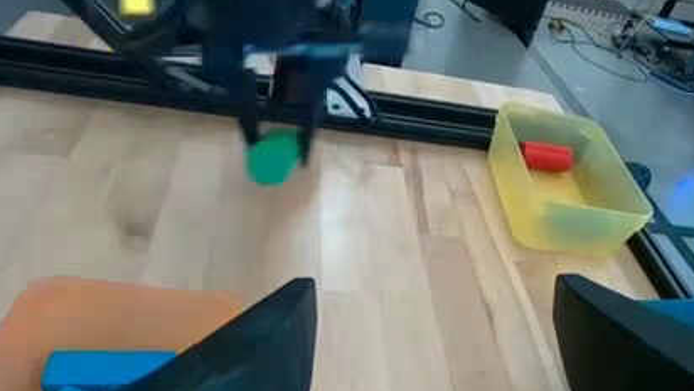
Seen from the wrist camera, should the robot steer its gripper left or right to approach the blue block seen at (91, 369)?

left

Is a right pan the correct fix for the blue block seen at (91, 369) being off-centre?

no

